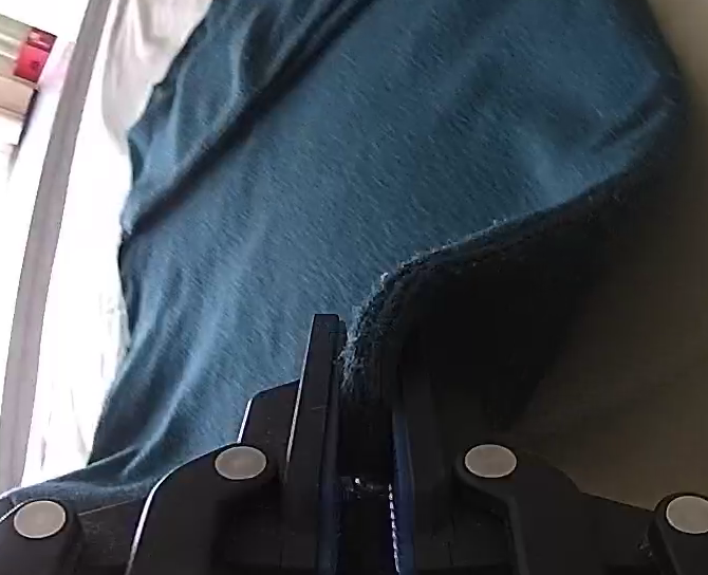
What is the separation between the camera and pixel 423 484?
0.266 feet

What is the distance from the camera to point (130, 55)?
32.32 inches

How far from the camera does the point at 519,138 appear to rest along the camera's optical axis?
0.755 ft

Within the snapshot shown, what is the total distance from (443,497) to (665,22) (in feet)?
0.602

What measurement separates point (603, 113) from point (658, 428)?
0.102m

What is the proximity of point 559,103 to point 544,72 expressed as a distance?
0.017 m

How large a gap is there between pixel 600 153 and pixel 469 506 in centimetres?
14.9

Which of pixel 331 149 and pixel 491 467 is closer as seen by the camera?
pixel 491 467

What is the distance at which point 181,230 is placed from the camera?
0.492m

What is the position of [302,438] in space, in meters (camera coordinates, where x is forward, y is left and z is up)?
(0.089, 0.007, -0.021)

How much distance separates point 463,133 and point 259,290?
6.32 inches

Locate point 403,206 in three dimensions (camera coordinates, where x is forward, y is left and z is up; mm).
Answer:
(280, -21, 35)

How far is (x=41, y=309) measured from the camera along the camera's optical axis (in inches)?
60.11

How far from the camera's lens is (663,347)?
17.5cm

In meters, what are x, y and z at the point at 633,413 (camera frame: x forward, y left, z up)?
(0.179, -0.081, -0.040)

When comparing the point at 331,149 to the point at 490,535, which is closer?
the point at 490,535

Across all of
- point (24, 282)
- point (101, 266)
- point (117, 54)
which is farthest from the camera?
point (24, 282)

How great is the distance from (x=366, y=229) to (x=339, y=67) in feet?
0.387

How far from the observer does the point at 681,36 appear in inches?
7.25

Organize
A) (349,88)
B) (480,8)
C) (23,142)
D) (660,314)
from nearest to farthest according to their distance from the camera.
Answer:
1. (660,314)
2. (480,8)
3. (349,88)
4. (23,142)

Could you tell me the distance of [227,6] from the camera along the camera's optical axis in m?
0.543

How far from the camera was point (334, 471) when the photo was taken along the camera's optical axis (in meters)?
0.084

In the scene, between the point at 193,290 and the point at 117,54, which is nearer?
the point at 193,290
